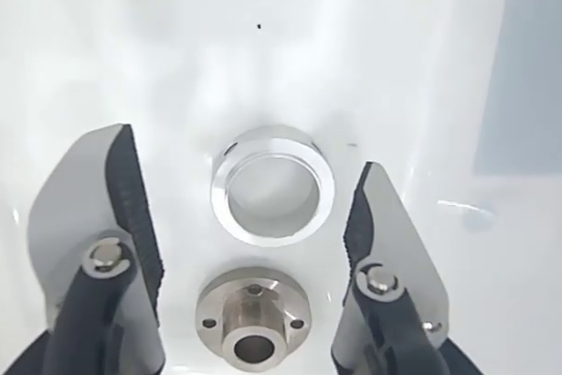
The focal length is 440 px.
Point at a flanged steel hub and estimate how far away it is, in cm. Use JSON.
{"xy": [253, 316], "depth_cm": 19.4}
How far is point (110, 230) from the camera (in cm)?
9.9
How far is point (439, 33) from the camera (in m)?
0.16
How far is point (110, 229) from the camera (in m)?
0.10
